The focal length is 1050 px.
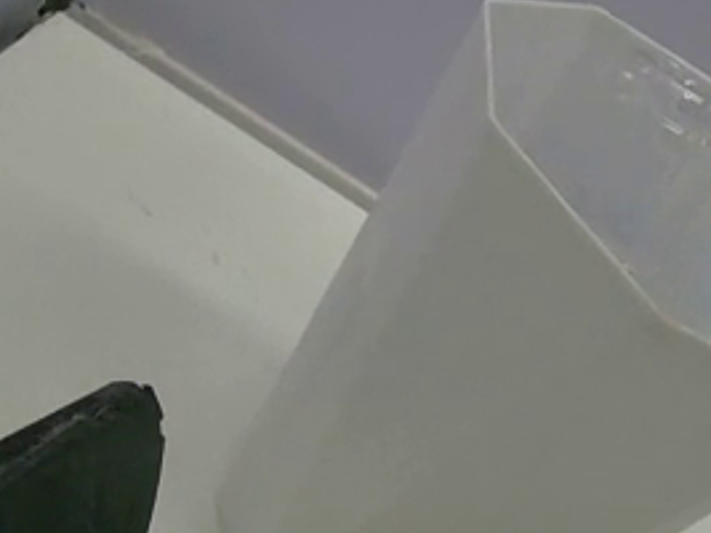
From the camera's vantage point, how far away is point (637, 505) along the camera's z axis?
1.199 feet

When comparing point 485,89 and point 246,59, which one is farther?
point 246,59

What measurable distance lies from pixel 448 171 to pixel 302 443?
15.0 cm

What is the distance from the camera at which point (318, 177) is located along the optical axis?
30.93 inches

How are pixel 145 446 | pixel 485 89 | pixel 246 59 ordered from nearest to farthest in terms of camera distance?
pixel 145 446, pixel 485 89, pixel 246 59

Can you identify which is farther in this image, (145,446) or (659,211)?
(659,211)

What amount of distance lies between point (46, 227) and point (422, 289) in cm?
31.0

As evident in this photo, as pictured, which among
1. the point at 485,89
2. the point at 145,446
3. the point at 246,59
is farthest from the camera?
the point at 246,59

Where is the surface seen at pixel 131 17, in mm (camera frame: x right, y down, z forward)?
(-160, -181, 787)

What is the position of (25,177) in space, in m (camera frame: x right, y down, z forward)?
(-0.187, -0.051, 0.628)

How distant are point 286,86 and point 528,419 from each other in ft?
1.585

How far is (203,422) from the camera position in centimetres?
56.6

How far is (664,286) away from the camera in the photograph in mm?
501

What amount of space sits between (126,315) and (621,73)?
298 mm

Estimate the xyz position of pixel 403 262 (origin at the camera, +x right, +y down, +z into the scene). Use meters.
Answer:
(0.018, -0.001, 0.377)

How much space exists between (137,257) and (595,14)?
12.13 inches

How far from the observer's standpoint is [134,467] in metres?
0.145

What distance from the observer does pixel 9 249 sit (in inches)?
23.03

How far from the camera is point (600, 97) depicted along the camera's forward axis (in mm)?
475

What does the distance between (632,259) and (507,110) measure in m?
0.105

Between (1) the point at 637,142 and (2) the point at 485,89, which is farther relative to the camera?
(1) the point at 637,142

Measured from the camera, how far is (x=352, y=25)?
742 mm

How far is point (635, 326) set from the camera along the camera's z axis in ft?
1.012
